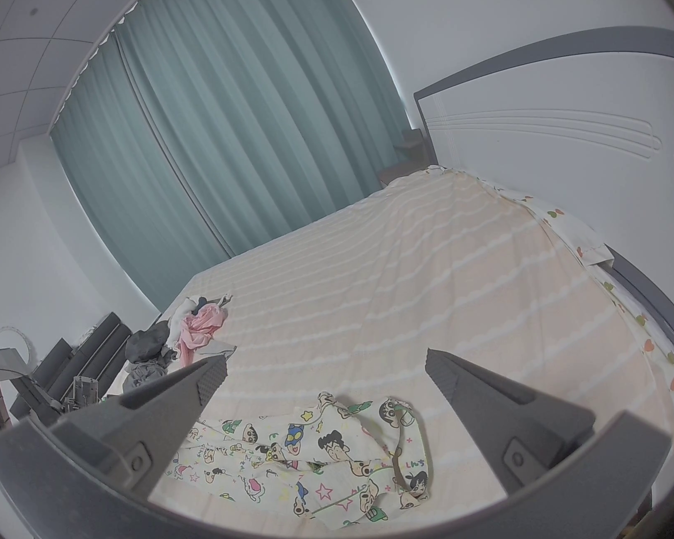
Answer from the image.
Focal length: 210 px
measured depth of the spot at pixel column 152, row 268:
72 in.
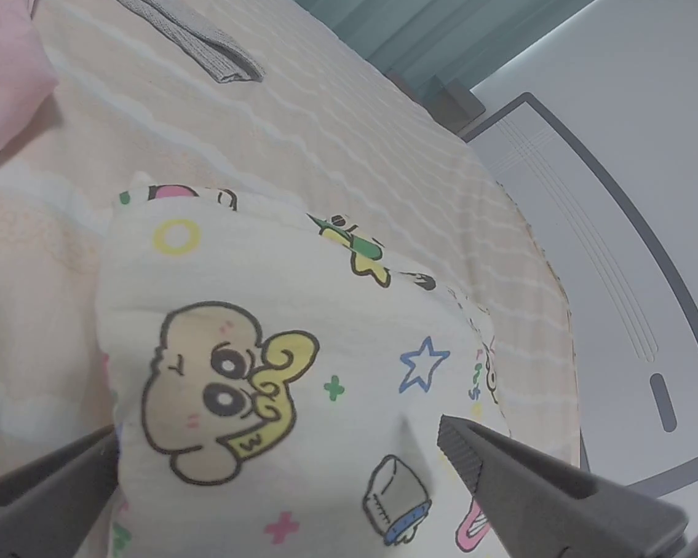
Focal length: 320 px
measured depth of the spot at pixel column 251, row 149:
8 in.
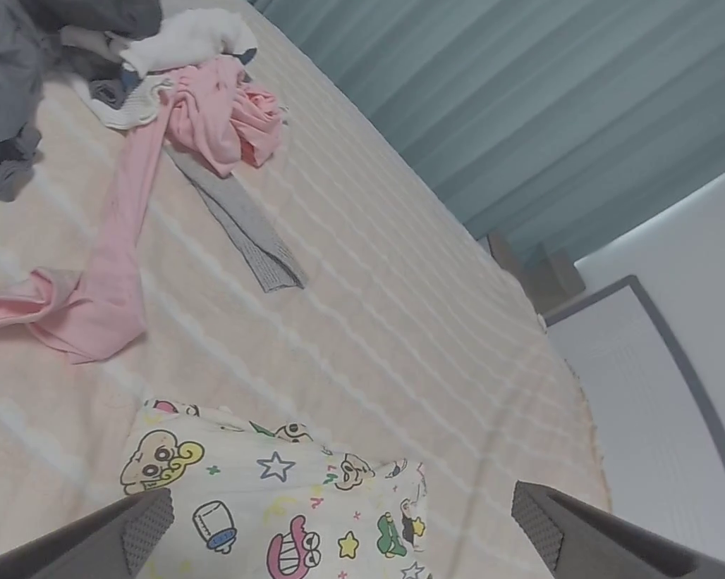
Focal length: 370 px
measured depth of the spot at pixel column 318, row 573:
8 in.
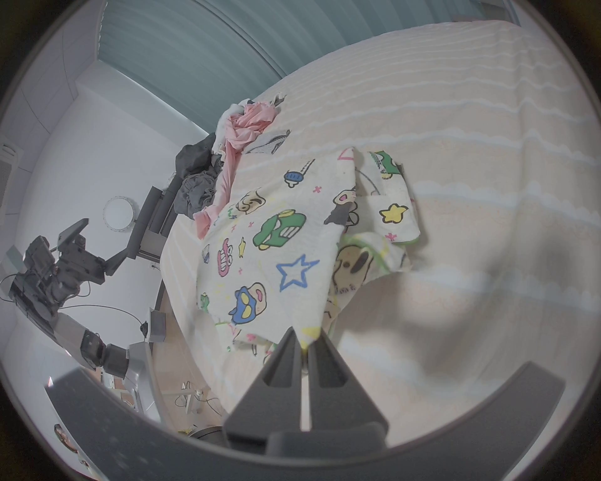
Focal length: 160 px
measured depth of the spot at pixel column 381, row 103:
8 in.
